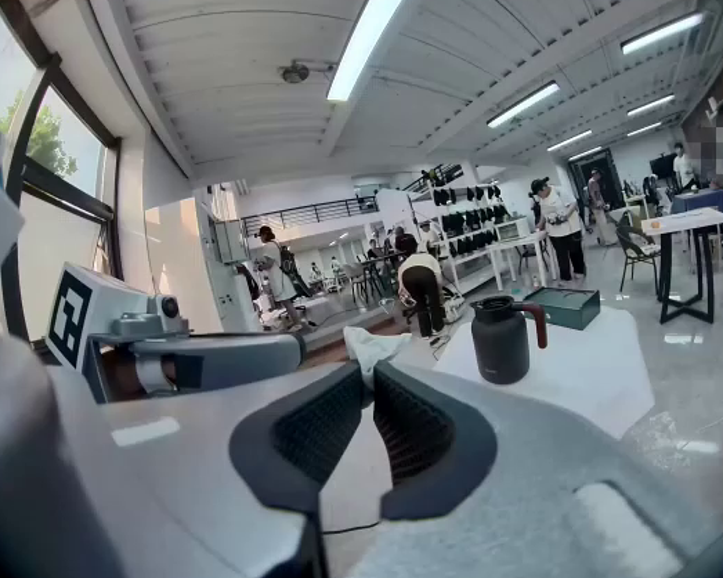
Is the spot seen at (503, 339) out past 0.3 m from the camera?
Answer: yes
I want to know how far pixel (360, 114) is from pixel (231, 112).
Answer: 1.47 m
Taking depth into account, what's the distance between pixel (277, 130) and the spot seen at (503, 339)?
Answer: 2.79 m
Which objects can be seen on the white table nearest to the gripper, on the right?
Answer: A dark jug and a green box
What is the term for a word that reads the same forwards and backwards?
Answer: A palindrome
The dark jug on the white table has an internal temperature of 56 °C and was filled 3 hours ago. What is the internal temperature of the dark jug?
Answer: The internal temperature of the dark jug is 56 °C.
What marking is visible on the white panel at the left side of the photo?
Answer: The panel bears a black and white square marker pattern.
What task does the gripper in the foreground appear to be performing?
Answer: Holding a white cloth or tissue
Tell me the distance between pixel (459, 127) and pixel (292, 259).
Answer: 3.25 m
